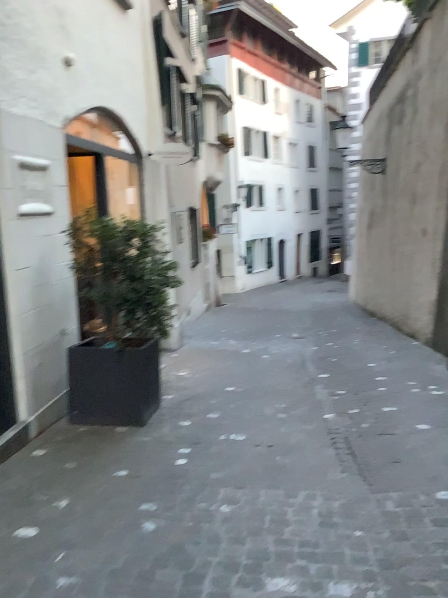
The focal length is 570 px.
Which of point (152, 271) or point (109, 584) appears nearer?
point (109, 584)

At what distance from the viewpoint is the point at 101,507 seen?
117 inches

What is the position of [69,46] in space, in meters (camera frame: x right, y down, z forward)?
(-1.31, -2.14, 4.82)

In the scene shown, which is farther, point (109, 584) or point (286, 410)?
point (286, 410)

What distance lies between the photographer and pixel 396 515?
2.87 metres

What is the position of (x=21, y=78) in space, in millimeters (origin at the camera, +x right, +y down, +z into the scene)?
(-1415, -1538, 3976)

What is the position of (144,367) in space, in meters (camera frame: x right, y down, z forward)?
(-0.62, 0.54, 4.45)

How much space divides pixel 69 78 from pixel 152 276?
1886 millimetres

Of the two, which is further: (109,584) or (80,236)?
(80,236)

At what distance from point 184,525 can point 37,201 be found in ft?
8.72

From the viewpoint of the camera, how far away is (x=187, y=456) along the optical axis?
374 cm

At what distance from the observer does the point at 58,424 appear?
4386 millimetres

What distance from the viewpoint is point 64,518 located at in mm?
2847

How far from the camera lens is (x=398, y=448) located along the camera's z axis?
12.5 ft

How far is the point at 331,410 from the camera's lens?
4669 millimetres

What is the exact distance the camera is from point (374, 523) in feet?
9.17

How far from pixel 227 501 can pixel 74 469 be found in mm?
1041

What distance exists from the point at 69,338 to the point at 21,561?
2451 mm

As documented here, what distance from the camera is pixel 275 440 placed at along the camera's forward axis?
4043 mm

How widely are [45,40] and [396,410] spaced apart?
3.99 m

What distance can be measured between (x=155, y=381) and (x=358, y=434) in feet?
5.38
